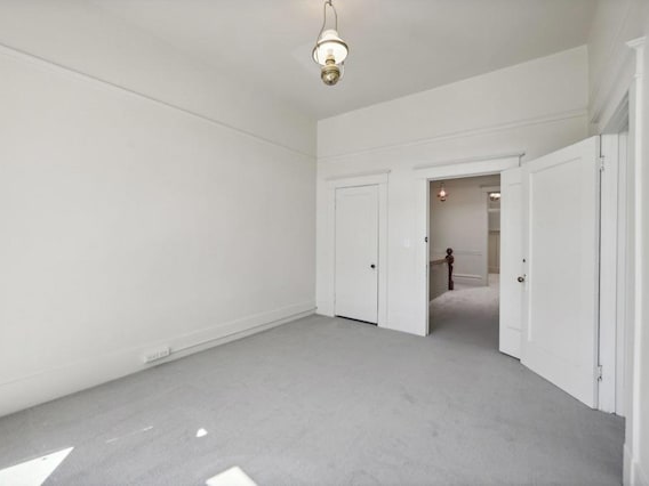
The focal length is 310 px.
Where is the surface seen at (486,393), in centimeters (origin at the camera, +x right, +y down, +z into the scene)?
(141, 132, 277)

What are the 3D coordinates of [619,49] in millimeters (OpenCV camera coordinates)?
(1969, -1298, 2163)

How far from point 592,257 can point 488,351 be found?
5.37ft

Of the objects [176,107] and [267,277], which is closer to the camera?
[176,107]

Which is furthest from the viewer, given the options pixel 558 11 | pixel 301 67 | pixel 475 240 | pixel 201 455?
pixel 475 240

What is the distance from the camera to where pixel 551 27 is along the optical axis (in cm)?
307

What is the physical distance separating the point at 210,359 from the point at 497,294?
6.67 m

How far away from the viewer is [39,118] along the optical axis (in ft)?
7.68

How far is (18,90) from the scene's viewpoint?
2.24 m

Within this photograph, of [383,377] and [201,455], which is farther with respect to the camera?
[383,377]

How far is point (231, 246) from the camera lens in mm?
3914

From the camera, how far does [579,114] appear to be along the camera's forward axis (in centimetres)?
342

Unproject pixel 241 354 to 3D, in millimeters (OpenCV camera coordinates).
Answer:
(-976, 1297, 3509)

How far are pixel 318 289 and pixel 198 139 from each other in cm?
308

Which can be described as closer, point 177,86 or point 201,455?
point 201,455

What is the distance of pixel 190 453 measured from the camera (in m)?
1.89

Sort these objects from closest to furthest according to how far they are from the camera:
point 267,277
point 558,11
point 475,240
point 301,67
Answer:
point 558,11, point 301,67, point 267,277, point 475,240

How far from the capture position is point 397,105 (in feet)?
15.1

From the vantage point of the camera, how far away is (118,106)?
111 inches

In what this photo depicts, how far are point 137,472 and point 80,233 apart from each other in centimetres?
197

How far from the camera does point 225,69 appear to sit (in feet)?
12.1

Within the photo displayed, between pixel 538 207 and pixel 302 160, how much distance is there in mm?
3316

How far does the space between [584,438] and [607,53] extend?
9.40 ft
